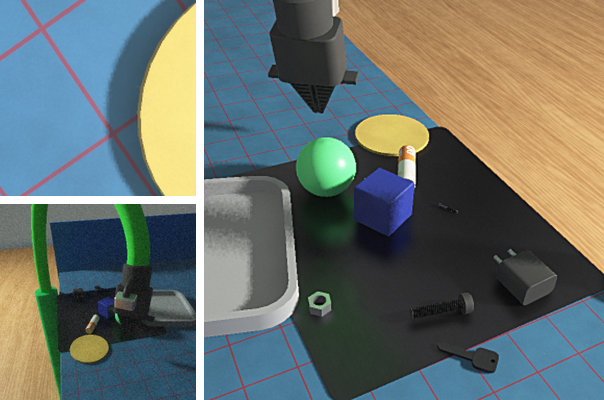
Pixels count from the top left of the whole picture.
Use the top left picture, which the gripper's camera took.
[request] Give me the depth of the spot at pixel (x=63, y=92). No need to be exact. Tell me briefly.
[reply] The spot at pixel (x=63, y=92) sits about 151 mm away.
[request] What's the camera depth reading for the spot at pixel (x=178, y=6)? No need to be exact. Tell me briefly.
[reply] Estimated at 158 mm.
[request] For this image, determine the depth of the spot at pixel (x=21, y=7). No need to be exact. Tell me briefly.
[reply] The spot at pixel (x=21, y=7) sits about 147 mm away.
